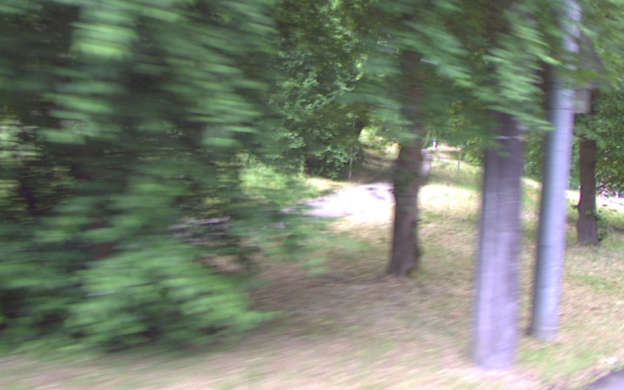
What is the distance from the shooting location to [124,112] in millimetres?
4156

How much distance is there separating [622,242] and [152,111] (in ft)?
61.1

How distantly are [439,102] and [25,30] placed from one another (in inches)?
118

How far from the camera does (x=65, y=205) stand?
14.1ft

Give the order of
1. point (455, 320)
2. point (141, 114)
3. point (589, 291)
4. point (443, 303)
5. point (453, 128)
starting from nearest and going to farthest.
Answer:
1. point (141, 114)
2. point (453, 128)
3. point (455, 320)
4. point (443, 303)
5. point (589, 291)

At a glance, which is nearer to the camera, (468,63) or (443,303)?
(468,63)

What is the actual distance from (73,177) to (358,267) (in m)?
7.32

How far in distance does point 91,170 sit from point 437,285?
18.6 feet

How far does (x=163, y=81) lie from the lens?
394cm

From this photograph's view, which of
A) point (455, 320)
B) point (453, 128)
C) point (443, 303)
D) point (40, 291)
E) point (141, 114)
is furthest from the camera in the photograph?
point (443, 303)

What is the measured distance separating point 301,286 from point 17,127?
4.25m

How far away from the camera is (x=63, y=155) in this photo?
175 inches

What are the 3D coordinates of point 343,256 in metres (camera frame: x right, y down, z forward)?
(0.53, 1.07, 12.22)

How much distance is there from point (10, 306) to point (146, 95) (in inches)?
87.6

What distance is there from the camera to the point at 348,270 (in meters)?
10.9

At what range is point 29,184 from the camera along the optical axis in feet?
19.3

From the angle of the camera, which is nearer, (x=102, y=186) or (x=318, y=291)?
(x=102, y=186)

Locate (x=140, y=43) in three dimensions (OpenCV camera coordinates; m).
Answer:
(-0.99, -0.84, 3.78)

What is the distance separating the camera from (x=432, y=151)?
31.8 ft

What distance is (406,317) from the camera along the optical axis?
24.6 ft

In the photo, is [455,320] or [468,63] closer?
[468,63]

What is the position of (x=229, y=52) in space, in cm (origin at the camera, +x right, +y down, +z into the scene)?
(-53, -87, 425)

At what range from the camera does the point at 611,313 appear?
8.89 metres
